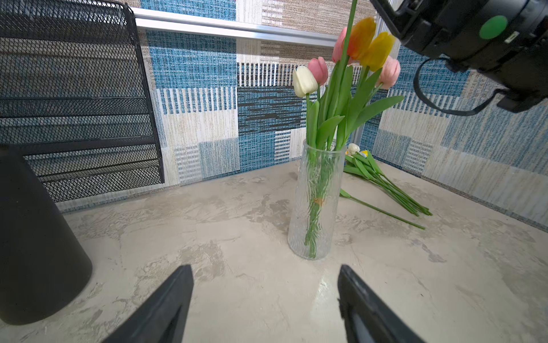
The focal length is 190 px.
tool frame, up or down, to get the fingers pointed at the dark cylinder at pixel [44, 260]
down
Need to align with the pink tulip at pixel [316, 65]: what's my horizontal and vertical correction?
right 8.8 cm, up 8.5 cm
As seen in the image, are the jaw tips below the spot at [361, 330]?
no
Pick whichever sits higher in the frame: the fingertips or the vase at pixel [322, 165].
the vase at pixel [322, 165]
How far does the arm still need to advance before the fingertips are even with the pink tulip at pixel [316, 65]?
27.2 cm
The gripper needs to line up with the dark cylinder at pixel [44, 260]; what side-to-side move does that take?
left 28.2 cm
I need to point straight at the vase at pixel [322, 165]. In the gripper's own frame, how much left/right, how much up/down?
right 9.2 cm, down 4.0 cm
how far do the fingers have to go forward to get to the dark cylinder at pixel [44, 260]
11.3 cm
